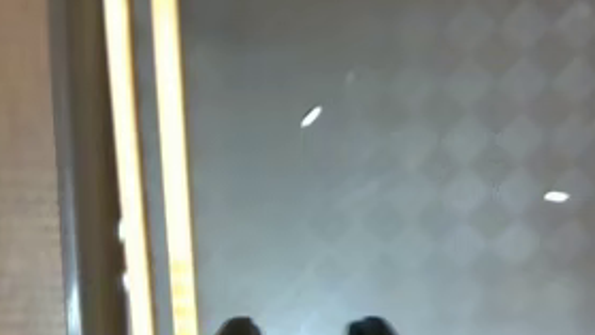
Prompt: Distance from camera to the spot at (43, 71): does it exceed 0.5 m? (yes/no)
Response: No

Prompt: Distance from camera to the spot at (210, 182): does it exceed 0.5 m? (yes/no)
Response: No

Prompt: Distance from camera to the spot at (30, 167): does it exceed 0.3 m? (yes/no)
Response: No

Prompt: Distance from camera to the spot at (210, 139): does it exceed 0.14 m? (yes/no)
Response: Yes

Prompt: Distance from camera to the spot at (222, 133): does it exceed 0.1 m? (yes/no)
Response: Yes

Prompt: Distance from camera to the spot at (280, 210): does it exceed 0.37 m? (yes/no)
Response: No

